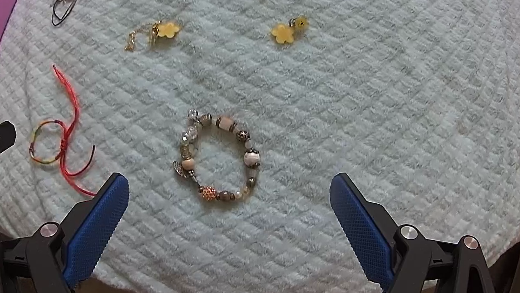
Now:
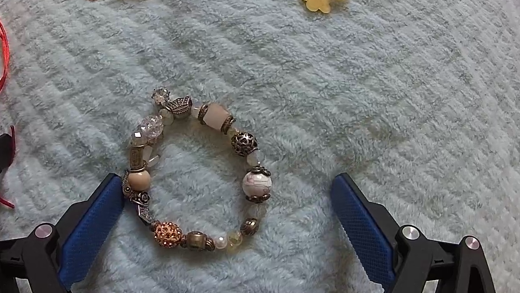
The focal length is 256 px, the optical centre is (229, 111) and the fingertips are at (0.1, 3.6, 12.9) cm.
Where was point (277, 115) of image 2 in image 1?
[260, 118]
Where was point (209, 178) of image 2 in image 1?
[226, 158]
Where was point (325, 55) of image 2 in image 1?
[289, 74]
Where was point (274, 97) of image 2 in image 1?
[257, 108]
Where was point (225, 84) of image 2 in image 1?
[229, 103]
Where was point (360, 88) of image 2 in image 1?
[312, 93]
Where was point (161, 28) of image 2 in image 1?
[185, 70]
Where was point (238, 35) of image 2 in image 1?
[233, 70]
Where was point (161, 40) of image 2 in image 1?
[187, 79]
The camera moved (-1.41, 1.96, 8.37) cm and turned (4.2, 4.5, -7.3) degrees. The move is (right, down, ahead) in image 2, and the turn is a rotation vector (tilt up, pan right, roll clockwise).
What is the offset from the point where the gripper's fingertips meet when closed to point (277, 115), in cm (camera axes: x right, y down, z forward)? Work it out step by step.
Match in image 1: (260, 118)
Lens distortion: small
Without the rotation = (260, 118) rotated by (-4.2, -4.5, 7.3) degrees = (238, 139)
Parallax in x = 238 - 277 = -39 px
Pixels from centre = 238 - 229 = 9 px
Depth = (focal length · move right - pixels from centre · move ahead) / parallax = (256 · (-1.41) - 9 · 8.37) / (-39) = (-360.96 - 75.33) / (-39) = -436.29 / (-39) = 11.2 cm
Right of the camera = (x - centre x) · depth / focal length = (277 - 229) · 11.2 / 256 = 2.1 cm
Down from the camera = (y - centre y) · depth / focal length = (115 - 111) · 11.2 / 256 = 0.2 cm
Offset = (right, down, depth) - fingertips = (2.1, 0.2, 11.2) - (0.1, 3.6, 12.9) = (2.0, -3.4, -1.7) cm
Would the fingertips close on that exact spot? no
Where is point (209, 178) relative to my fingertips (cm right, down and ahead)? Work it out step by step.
Match in image 1: (226, 158)
Lens distortion: too large to triangulate
Depth by eye ≈ 10.2 cm
Right of the camera = (x - centre x) · depth / focal length = (209 - 229) · 10.2 / 256 = -0.8 cm
Down from the camera = (y - centre y) · depth / focal length = (178 - 111) · 10.2 / 256 = 2.7 cm
Offset = (right, down, depth) - fingertips = (-0.8, 2.7, 10.2) - (0.1, 3.6, 12.9) = (-0.9, -0.9, -2.7) cm
Would the fingertips close on that exact spot? maybe
